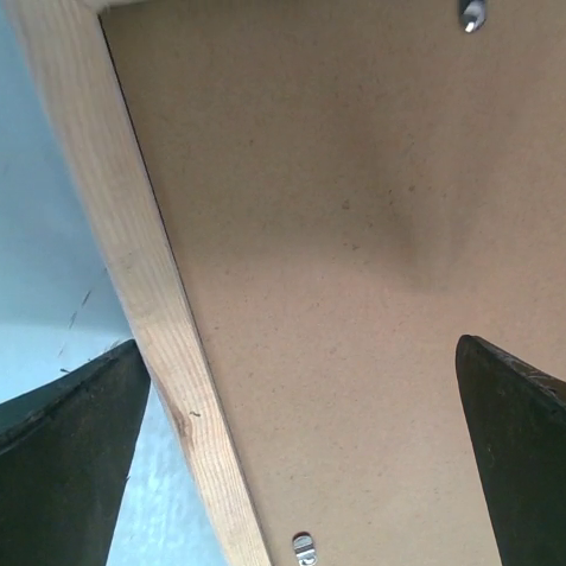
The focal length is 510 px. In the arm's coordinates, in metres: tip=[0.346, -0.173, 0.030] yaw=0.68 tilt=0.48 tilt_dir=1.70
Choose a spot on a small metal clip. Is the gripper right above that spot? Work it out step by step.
Small metal clip: pixel (304, 548)
Spot straight below the gripper: (297, 328)
Error right in the picture ~ 0.002 m
Error up in the picture ~ -0.109 m
Picture right, in the arm's axes = (cos(yaw), sin(yaw)) = (cos(0.68), sin(0.68)) = (0.778, 0.629)
Picture up, in the arm's axes = (-sin(yaw), cos(yaw)) = (-0.629, 0.778)
Move = error right * picture right + error up * picture up = 0.002 * (0.778, 0.629) + (-0.109) * (-0.629, 0.778) = (0.070, -0.084) m
Target = tip + move = (0.346, -0.173) + (0.070, -0.084) = (0.416, -0.257) m
Distance to move = sqrt(0.070**2 + (-0.084)**2) = 0.109 m
Lined up (within 0.02 m)? 0.109 >= 0.02, so no
